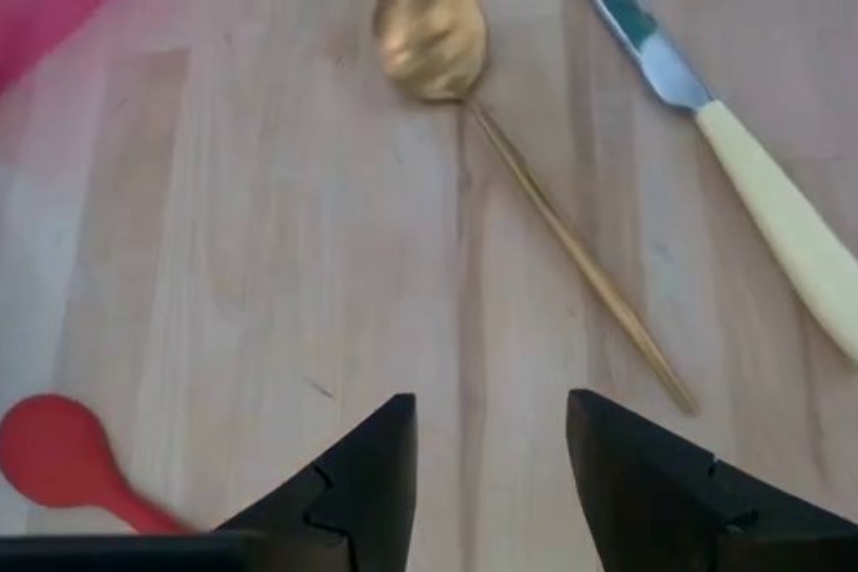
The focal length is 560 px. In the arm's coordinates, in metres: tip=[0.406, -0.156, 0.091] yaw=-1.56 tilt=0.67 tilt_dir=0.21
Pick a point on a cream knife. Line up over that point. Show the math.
Cream knife: at (790, 232)
Where the gripper would land: (506, 443)
Offset right in the image ≈ 0.096 m
Offset up in the image ≈ 0.064 m
Image right, in the arm's axes = (cos(yaw), sin(yaw)) = (cos(-1.56), sin(-1.56)) = (0.011, -1.000)
Image up, in the arm's axes = (-sin(yaw), cos(yaw)) = (1.000, 0.011)
Move = offset right · image right + offset up · image up = 0.096 · (0.011, -1.000) + 0.064 · (1.000, 0.011) = (0.065, -0.095) m
Goal = tip + move = (0.406, -0.156) + (0.065, -0.095) = (0.471, -0.251) m
Length of the move = √(0.065² + (-0.095)²) = 0.115 m
Already lined up (within 0.02 m)? 0.115 ≥ 0.02, so no
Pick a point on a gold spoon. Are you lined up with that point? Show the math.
Gold spoon: at (432, 41)
Where the gripper would land: (506, 443)
Offset right in the image ≈ -0.022 m
Offset up in the image ≈ 0.157 m
Image right, in the arm's axes = (cos(yaw), sin(yaw)) = (cos(-1.56), sin(-1.56)) = (0.011, -1.000)
Image up, in the arm's axes = (-sin(yaw), cos(yaw)) = (1.000, 0.011)
Move = offset right · image right + offset up · image up = -0.022 · (0.011, -1.000) + 0.157 · (1.000, 0.011) = (0.157, 0.024) m
Goal = tip + move = (0.406, -0.156) + (0.157, 0.024) = (0.563, -0.132) m
Length of the move = √(0.157² + 0.024²) = 0.159 m
Lined up (within 0.02 m)? 0.159 ≥ 0.02, so no
